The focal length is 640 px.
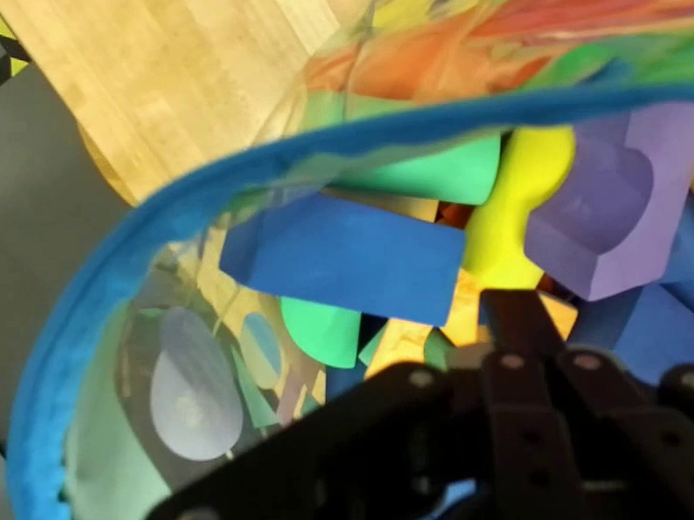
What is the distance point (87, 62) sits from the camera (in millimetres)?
444

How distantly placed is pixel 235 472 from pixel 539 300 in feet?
0.298

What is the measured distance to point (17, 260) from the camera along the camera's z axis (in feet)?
6.432

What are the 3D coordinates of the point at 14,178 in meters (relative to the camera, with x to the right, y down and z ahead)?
(-0.902, -0.222, 1.830)

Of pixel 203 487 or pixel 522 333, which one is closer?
pixel 203 487

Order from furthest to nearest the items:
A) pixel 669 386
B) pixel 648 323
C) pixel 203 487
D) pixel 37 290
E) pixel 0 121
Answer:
pixel 37 290 > pixel 0 121 > pixel 648 323 > pixel 669 386 > pixel 203 487

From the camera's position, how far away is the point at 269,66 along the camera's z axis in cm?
40.6

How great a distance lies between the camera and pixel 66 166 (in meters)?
1.757

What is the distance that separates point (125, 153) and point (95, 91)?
0.148 feet

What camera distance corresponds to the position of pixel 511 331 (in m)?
0.139

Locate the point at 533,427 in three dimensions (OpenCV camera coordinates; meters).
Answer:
(0.029, 0.026, 0.096)

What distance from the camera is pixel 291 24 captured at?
390 millimetres

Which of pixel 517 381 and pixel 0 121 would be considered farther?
pixel 0 121

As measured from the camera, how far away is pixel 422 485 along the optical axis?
121 mm

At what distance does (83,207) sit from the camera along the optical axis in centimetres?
180.1

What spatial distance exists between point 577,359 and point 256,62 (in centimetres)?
33.3

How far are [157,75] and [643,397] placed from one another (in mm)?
394
